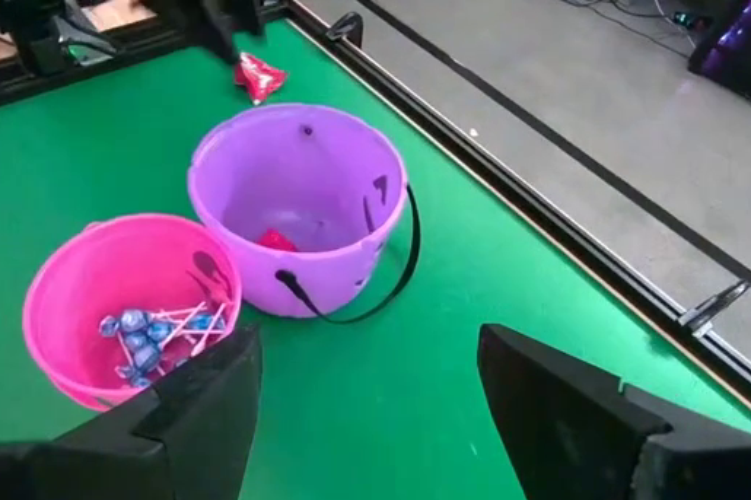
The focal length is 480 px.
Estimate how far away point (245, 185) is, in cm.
46.7
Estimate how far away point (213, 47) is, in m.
0.345
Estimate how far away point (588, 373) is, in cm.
7.9
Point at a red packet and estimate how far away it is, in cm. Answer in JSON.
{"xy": [261, 79], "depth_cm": 63.9}
